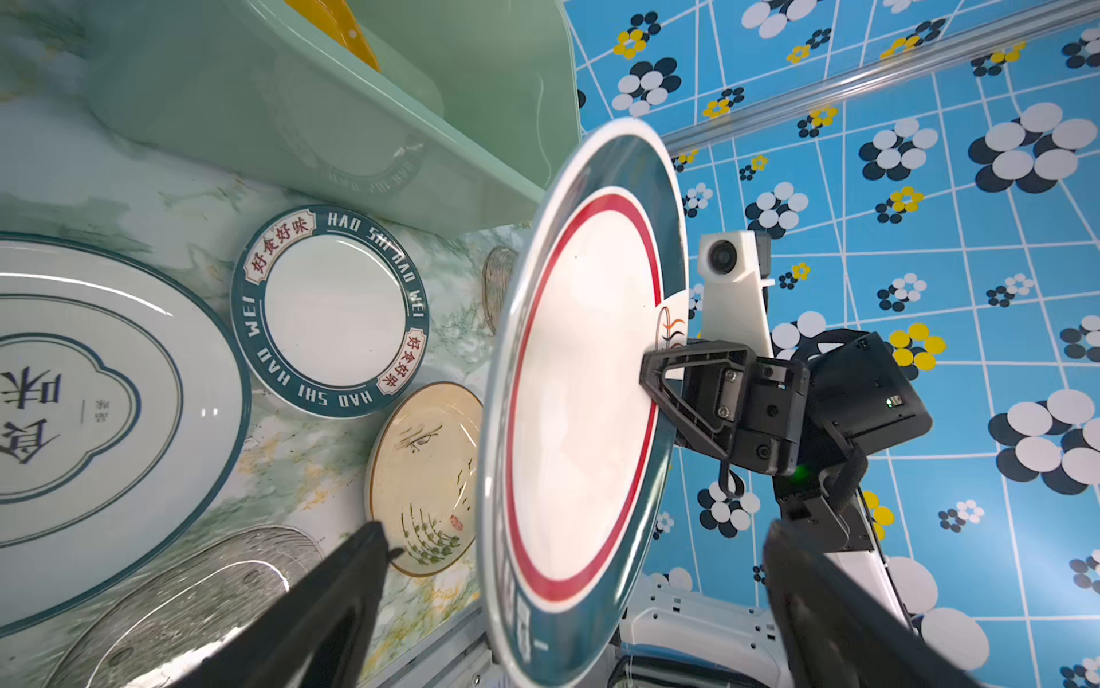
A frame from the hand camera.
[request] Seen through the front of a slide of this image, which side holds the teal-rimmed lettered plate located at [330, 299], right or left?
[reply] left
[request] After a left-right mirror of this image, would the teal-rimmed lettered plate located at [330, 299] sit in the left or right half?
[reply] right
